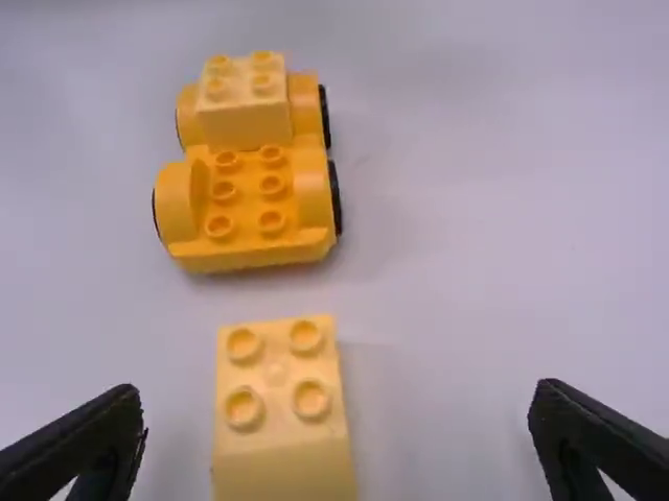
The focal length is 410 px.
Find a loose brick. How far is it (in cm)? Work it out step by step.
Pixel: (283, 459)
Endpoints: (215, 408), (345, 408)
Size in pixels = 345 - 215 = 130 px
Real size ~ 3.1 cm
Depth = focal length * real size / size in pixels = 410 * 3.1 / 130 = 9.8 cm
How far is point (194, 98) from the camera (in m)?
0.155
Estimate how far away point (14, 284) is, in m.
0.149
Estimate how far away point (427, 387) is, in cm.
11.8
